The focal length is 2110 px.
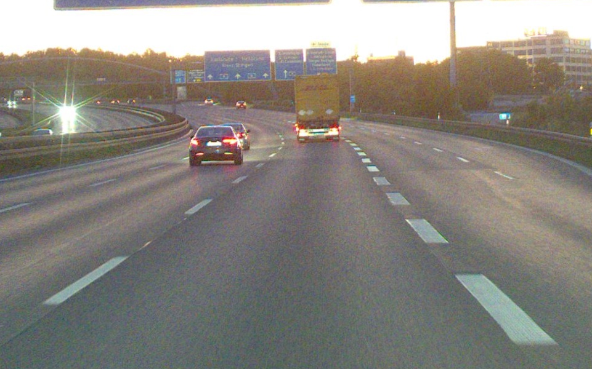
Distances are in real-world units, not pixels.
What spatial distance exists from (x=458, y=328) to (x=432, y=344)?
1.23 meters

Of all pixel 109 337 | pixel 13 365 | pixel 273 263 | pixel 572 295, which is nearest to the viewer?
pixel 13 365

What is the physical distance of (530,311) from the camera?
17.3m

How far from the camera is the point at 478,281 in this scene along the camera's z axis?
20592 mm

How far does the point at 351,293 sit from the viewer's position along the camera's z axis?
1932 centimetres

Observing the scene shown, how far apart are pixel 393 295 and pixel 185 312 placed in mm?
2387

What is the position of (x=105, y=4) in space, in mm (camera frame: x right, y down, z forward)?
(-6192, -5803, 68454)

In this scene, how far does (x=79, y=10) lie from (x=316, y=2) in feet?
25.3

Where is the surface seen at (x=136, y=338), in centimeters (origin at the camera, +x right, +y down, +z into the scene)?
(-115, 111, 1529)

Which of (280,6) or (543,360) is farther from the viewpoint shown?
(280,6)

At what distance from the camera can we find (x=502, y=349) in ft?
47.8

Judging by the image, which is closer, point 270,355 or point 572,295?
point 270,355

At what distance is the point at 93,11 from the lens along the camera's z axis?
7088cm

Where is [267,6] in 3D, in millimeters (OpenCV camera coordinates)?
(-933, -5743, 68426)

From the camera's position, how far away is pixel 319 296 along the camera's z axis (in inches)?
743

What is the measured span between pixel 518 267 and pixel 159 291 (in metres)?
4.74

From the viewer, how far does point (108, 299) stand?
18.8 metres

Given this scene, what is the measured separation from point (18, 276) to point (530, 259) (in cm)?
585

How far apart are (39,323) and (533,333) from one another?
12.9 feet

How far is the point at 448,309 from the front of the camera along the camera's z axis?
17695 millimetres

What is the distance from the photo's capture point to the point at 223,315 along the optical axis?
1721 cm

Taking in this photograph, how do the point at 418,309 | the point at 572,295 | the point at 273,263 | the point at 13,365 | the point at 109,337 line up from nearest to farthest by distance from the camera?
the point at 13,365 → the point at 109,337 → the point at 418,309 → the point at 572,295 → the point at 273,263
